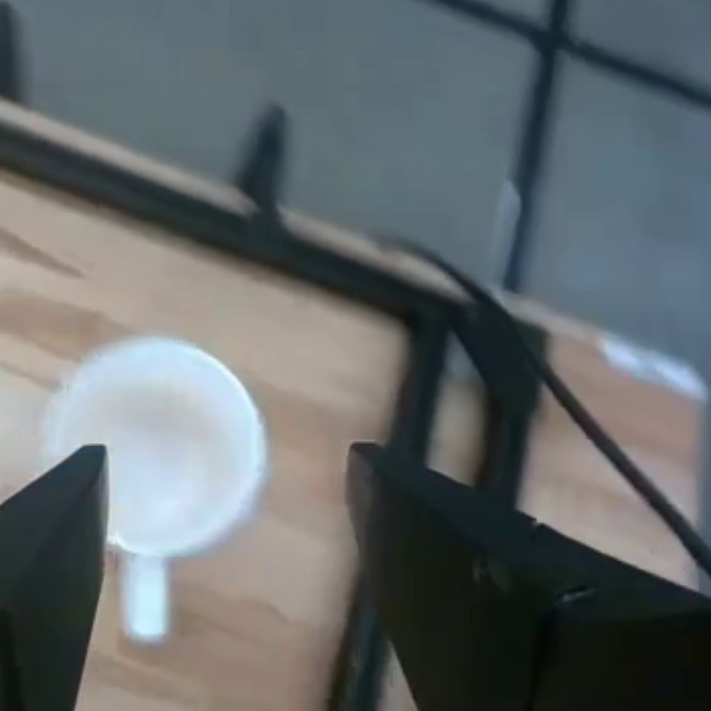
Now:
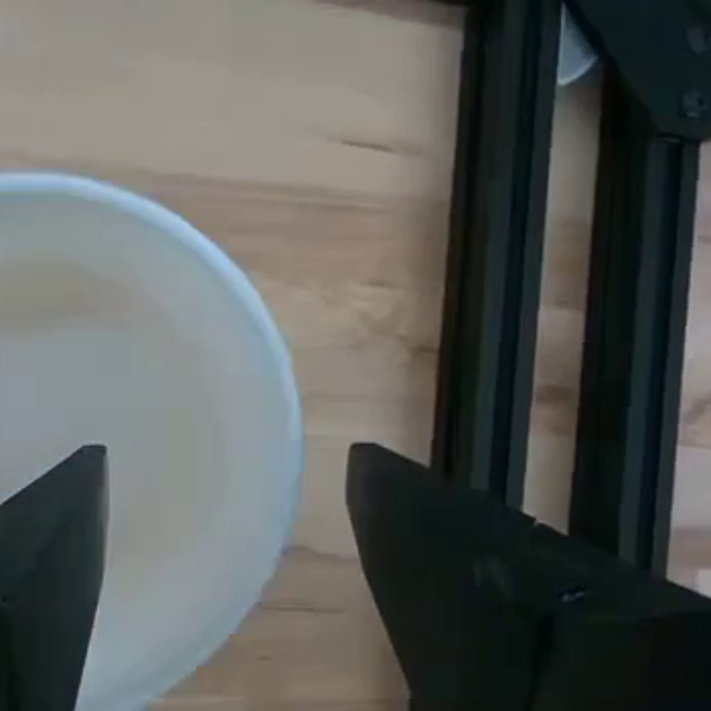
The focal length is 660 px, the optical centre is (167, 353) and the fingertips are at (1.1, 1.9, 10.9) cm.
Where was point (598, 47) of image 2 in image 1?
[475, 362]
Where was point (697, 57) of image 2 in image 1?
[529, 375]
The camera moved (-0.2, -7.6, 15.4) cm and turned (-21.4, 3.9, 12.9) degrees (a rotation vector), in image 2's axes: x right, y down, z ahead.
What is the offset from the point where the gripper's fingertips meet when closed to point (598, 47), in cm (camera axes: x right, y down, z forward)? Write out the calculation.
In image 1: (475, 362)
Lens distortion: small
Without the rotation = (475, 362) rotated by (21.4, -3.9, -12.9) degrees = (411, 40)
Shift in x = 411 - 598 = -187 px
Pixels from centre = 411 - 167 = 244 px
Depth = (focal length * move right - pixels from centre * move ahead) / shift = (660 * (-0.2) - 244 * 15.4) / (-187) = (-132 - 3757.6) / (-187) = -3889.6 / (-187) = 20.8 cm
Right of the camera ~ 13.8 cm
Down from the camera ~ -9.8 cm
Offset = (right, down, depth) - fingertips = (13.8, -9.8, 20.8) - (1.1, 1.9, 10.9) = (12.7, -11.7, 9.9) cm
Is that point where the fingertips would close? no
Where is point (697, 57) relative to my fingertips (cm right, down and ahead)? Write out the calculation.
In image 1: (529, 375)
Lens distortion: small
Without the rotation = (529, 375) rotated by (21.4, -3.9, -12.9) degrees = (466, 42)
Shift in x = 466 - 697 = -231 px
Pixels from centre = 466 - 167 = 299 px
Depth = (focal length * move right - pixels from centre * move ahead) / shift = (660 * (-0.2) - 299 * 15.4) / (-231) = (-132 - 4604.6) / (-231) = -4736.6 / (-231) = 20.5 cm
Right of the camera ~ 16.7 cm
Down from the camera ~ -9.3 cm
Offset = (right, down, depth) - fingertips = (16.7, -9.3, 20.5) - (1.1, 1.9, 10.9) = (15.6, -11.2, 9.6) cm
Is that point where the fingertips would close? no
